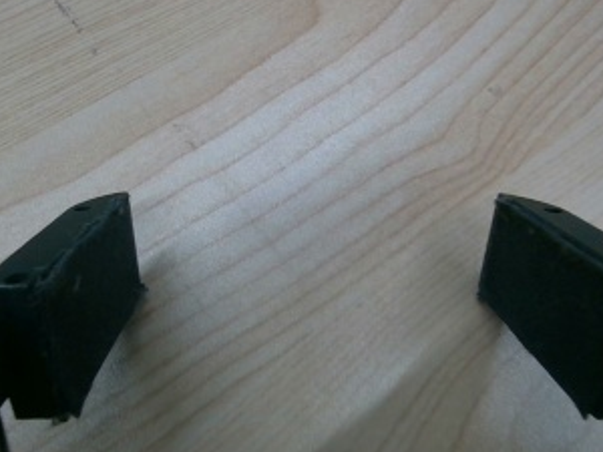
Report the depth value at the spot at (109,412). [millimeters]
~90mm

How far does the camera sit from the spot at (173,368)? [millimeters]
~95mm

Does the spot at (59,179) sit beyond the 60mm mark from the camera?
yes

Verify: the spot at (507,248) has smaller depth from the camera than the spot at (326,111).
yes

If I'm looking through this camera, how far away is the spot at (515,380)? [millimeters]
~97mm

Now find how far the spot at (515,380) is from the spot at (59,179). [millimeters]
~122mm

Say the depth of the spot at (171,352). [millimeters]
~96mm

